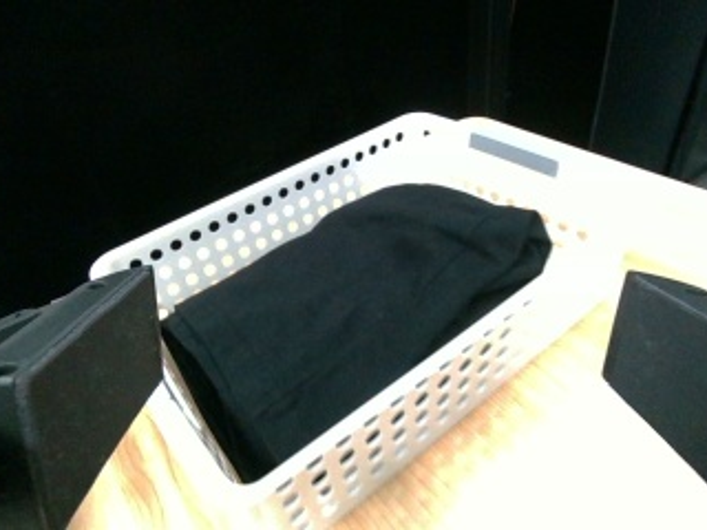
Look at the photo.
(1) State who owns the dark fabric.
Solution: The photo doesn't show who owns the dark fabric, so I can't tell.
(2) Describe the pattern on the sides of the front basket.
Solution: Its sides are covered in rows of small holes.
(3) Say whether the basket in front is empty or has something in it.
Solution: It has something in it.
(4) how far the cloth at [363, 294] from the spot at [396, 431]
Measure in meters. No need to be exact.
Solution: 0.09m
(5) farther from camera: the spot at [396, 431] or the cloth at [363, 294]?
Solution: the cloth
